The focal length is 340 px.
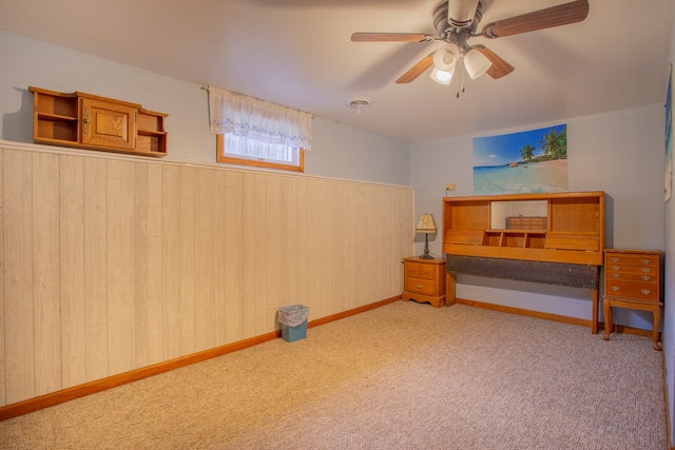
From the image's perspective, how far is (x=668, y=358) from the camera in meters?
2.30

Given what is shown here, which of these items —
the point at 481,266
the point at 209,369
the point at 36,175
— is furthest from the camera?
the point at 481,266

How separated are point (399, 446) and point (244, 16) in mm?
2551

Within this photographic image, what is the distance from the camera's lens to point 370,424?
1979 mm

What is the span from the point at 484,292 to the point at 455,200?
1312 millimetres

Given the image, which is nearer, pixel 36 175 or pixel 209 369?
pixel 36 175

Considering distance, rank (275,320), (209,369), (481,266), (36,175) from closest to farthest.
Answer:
(36,175), (209,369), (275,320), (481,266)

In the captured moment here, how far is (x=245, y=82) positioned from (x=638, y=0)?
105 inches

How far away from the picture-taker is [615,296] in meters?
3.29

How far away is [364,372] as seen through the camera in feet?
8.67

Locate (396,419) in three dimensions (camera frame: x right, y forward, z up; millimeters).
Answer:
(347, 2020, -1158)

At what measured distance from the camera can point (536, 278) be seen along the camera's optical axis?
12.6 feet

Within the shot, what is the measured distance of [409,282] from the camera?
4.89 metres

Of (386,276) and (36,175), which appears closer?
(36,175)

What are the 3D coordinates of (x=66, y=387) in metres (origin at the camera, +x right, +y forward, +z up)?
(-1.78, 2.24, -1.07)

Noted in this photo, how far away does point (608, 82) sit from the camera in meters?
2.89

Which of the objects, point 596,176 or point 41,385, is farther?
point 596,176

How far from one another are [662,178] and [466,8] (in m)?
3.17

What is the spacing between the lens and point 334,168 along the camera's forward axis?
4242 millimetres

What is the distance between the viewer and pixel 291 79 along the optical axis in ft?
9.45

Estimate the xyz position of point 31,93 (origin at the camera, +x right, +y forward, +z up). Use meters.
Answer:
(-2.01, 2.23, 0.86)

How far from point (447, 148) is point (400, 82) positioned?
2727 millimetres

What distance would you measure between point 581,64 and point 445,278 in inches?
115
